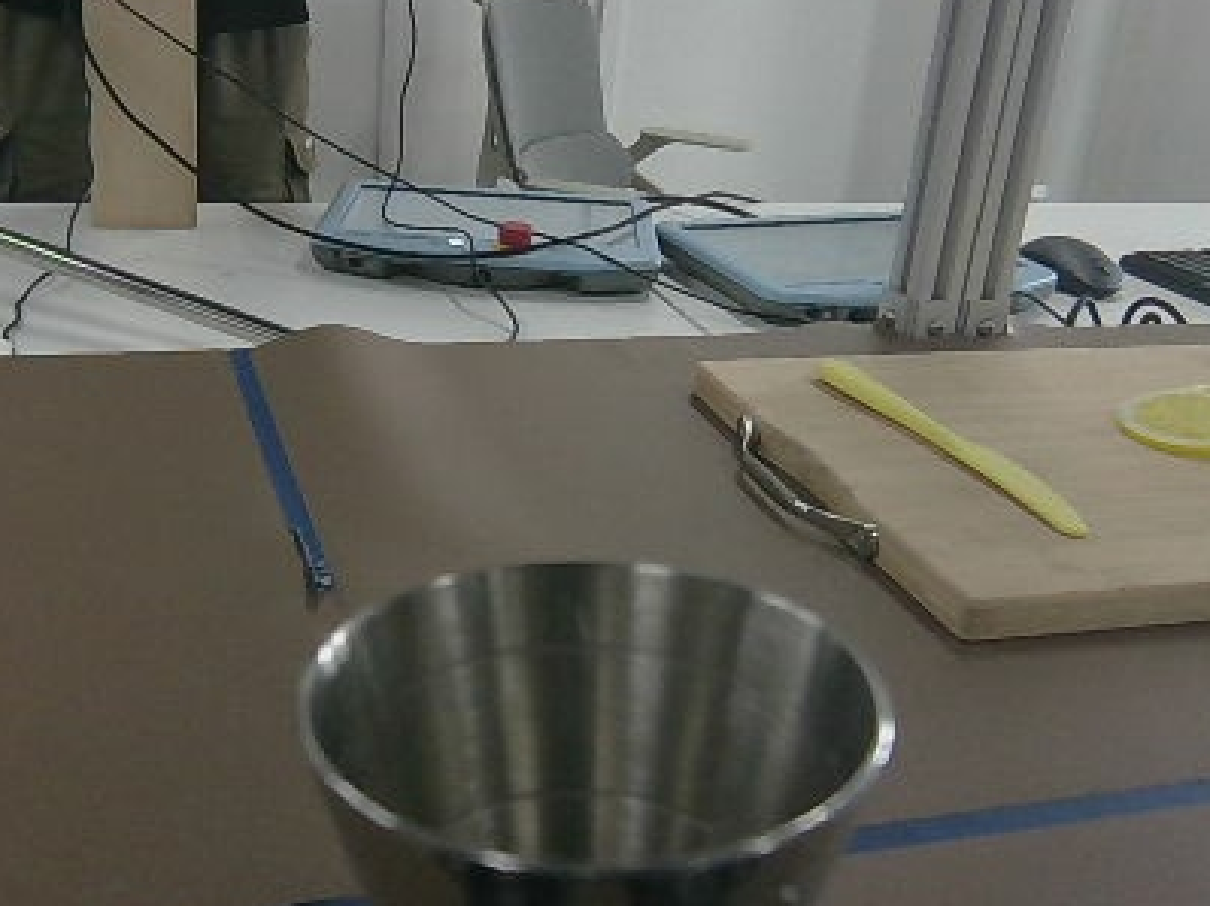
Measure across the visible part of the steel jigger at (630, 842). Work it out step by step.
Physical size: about 6.1 cm
Endpoints: (341, 842), (841, 842)
Apparent size = 841 - 341 = 500 px
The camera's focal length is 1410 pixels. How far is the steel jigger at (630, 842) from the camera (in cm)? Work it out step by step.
Distance from the camera = focal length * physical size / apparent size = 1410 * 6.1 / 500 = 17.2 cm
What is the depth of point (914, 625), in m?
0.50
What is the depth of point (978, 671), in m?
0.47
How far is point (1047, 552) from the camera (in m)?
0.52
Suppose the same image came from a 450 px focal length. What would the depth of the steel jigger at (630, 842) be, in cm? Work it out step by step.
Distance from the camera = focal length * physical size / apparent size = 450 * 6.1 / 500 = 5.5 cm
